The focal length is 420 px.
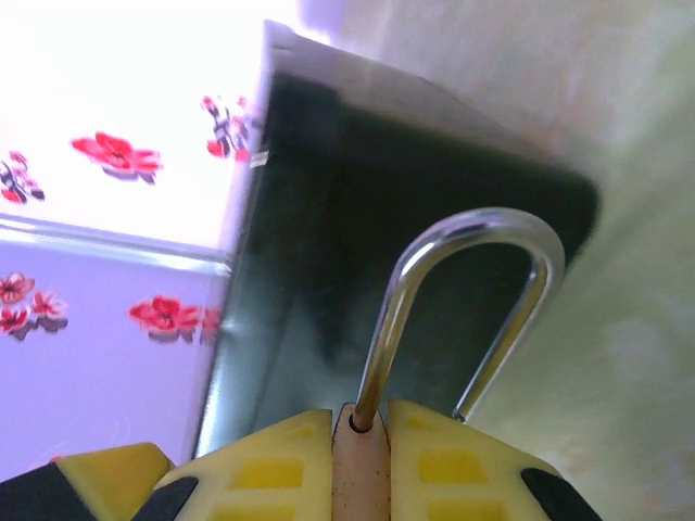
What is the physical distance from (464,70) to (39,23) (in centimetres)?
50.6

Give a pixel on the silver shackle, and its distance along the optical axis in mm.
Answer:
(478,223), 67 mm

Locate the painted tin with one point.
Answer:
(326, 271)

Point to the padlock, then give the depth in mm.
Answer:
(361,472), 71 mm

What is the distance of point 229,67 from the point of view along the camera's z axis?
50.5 centimetres

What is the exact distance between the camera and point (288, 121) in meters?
0.082

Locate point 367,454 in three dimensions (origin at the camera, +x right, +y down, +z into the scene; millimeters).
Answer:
(3, 34, 75)

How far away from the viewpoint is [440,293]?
0.105 metres

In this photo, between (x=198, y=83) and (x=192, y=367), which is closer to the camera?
(x=198, y=83)

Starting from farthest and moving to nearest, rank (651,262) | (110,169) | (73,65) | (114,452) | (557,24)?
(110,169) → (73,65) → (114,452) → (557,24) → (651,262)

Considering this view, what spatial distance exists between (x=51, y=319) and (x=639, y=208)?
79.2 cm

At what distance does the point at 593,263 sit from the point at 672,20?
2.31 inches

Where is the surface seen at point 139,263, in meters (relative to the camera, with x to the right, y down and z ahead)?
(-0.385, 0.004, 0.768)

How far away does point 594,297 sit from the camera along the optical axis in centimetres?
10.4

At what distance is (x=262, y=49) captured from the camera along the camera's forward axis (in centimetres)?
48.7

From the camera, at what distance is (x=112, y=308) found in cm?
70.8

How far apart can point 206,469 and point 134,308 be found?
0.743m

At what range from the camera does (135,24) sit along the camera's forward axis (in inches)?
18.09

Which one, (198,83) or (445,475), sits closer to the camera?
(445,475)

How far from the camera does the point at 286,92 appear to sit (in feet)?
0.273
